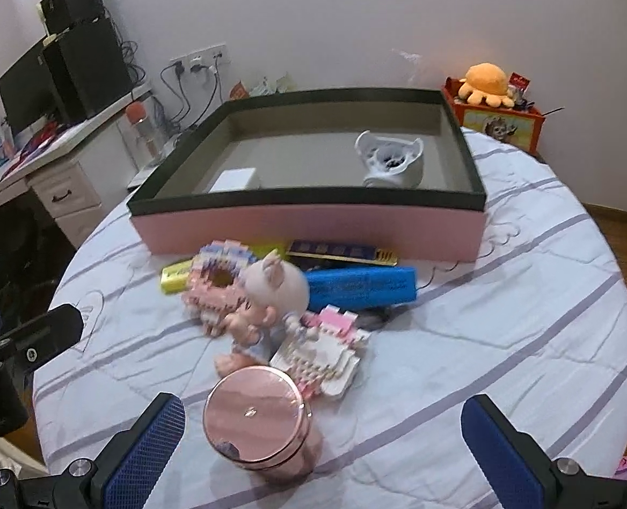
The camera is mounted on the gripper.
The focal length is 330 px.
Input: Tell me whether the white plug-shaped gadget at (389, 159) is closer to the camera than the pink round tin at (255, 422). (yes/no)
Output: No
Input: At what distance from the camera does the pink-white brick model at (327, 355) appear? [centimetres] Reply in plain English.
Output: The depth is 16.8 cm.
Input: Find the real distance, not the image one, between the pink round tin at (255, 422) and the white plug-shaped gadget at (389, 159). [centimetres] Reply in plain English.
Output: ~23.1 cm
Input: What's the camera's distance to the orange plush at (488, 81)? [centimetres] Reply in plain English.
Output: Around 84.6 cm.
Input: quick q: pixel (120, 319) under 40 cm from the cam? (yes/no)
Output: Yes
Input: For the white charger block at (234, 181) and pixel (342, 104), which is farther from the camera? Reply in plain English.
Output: Pixel (342, 104), it's more distant.
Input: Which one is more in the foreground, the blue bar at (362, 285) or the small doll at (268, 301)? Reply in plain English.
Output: The small doll is nearer.
